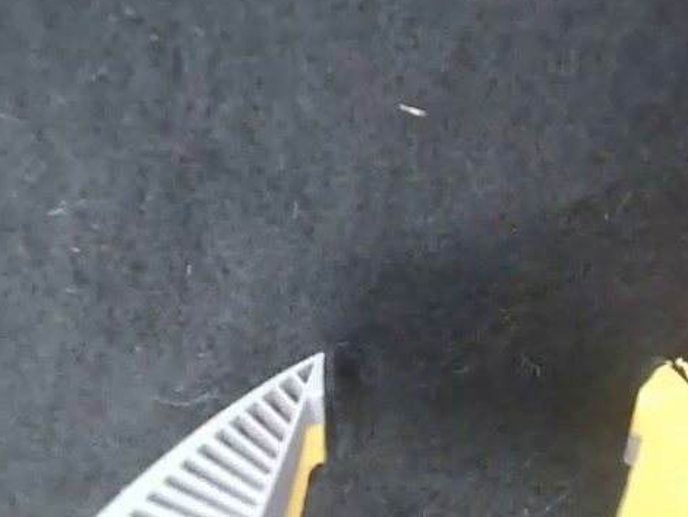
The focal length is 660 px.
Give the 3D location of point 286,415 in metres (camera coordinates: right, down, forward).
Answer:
(-0.009, 0.026, 0.109)

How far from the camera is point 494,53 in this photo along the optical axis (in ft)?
0.36

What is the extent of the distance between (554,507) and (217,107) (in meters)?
0.10

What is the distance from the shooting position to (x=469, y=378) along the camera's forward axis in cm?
12.6

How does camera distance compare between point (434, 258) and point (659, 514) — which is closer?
point (659, 514)

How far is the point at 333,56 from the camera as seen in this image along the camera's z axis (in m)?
0.11

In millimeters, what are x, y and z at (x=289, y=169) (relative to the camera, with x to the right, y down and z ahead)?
(-9, -15, 116)

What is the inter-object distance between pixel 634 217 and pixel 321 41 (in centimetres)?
6.2

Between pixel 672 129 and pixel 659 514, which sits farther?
pixel 672 129

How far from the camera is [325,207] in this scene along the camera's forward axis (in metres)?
0.12

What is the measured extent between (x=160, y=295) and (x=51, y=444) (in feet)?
0.13

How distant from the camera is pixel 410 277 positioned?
4.75 inches

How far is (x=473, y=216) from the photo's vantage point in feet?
0.38

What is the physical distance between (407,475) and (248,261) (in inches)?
2.10

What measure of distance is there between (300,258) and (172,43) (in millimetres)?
42

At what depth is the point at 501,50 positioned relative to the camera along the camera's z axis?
0.11m

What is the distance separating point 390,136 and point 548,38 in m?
0.03

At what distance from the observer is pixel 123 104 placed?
4.50 inches

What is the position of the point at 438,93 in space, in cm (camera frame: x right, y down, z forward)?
(1.6, -2.8, 11.2)

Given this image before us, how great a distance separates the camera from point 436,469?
13.1cm

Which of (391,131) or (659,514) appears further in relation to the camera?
(391,131)
